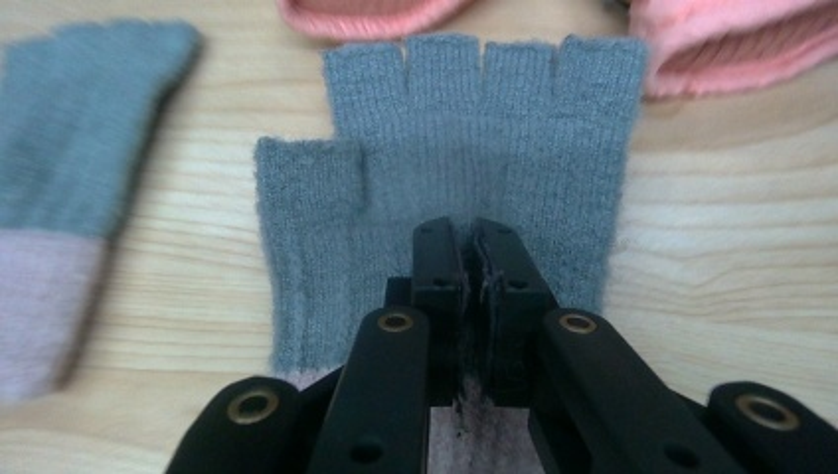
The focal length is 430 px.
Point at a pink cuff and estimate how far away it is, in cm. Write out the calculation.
Location: (344, 20)
Edges: (285, 20), (441, 20)
Span in the image = 441 - 285 = 156 px
True span ≈ 6.0 cm
Depth = focal length · true span / span in the image = 430 · 6.0 / 156 = 16.5 cm
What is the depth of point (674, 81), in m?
0.15
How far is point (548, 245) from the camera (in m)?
0.11
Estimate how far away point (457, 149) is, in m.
0.11
